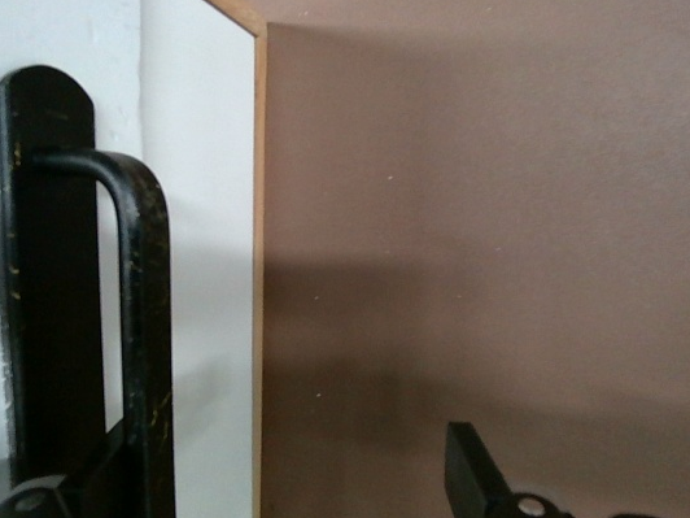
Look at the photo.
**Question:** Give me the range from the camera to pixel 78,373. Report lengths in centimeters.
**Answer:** 14.6 centimeters

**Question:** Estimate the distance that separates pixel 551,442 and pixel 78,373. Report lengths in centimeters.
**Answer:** 21.7 centimeters

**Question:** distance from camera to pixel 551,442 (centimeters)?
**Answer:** 25.0 centimeters

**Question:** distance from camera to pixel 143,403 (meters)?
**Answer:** 0.120 meters

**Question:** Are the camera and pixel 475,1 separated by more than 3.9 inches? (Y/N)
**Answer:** Y

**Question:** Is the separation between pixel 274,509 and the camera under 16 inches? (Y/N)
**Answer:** Y

